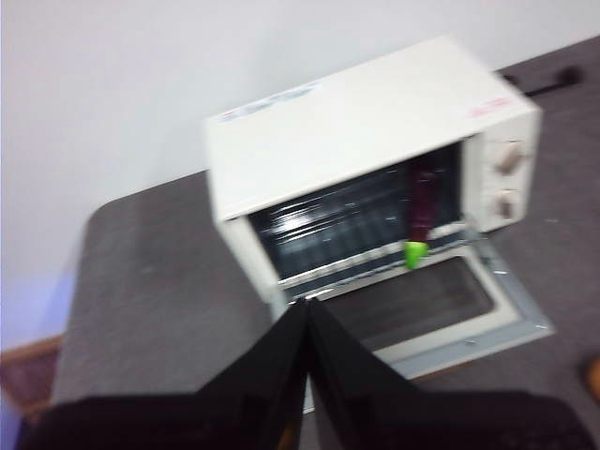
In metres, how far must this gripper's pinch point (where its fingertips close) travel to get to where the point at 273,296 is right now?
0.461

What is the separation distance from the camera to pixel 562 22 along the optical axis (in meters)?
0.819

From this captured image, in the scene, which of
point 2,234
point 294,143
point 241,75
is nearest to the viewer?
point 294,143

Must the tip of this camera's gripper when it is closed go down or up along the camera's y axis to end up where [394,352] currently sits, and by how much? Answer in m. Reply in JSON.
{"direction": "down", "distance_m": 0.123}

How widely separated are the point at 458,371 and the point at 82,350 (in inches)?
21.01

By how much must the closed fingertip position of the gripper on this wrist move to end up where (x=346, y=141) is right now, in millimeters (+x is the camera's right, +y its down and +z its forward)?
(43, -126, 360)

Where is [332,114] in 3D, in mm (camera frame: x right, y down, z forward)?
(30, -137, 525)

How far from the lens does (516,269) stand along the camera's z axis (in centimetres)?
56.2

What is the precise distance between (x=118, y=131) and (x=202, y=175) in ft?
0.560

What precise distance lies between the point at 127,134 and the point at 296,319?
30.32 inches

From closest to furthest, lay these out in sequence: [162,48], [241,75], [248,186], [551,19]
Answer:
[248,186] < [162,48] < [241,75] < [551,19]

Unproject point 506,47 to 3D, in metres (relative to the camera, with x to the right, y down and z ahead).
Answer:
(0.388, -0.348, 0.834)

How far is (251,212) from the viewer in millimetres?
453

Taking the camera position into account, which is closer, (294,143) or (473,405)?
(473,405)

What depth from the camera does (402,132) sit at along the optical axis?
0.469 meters

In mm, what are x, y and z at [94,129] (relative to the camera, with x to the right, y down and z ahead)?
(-380, -171, 762)

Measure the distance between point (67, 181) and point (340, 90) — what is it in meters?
0.574

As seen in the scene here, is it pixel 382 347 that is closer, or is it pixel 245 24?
pixel 382 347

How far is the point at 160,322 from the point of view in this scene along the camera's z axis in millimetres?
641

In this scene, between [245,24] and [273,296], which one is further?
[245,24]

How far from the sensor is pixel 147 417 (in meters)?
0.054

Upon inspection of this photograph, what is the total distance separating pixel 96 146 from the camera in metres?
0.784

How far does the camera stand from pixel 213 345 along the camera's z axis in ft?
1.945

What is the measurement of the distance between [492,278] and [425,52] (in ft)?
1.023

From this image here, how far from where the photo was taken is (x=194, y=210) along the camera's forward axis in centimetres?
79.3

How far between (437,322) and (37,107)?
0.713 m

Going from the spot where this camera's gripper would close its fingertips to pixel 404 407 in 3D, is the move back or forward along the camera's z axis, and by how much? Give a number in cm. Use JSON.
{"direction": "back", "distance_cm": 6.9}
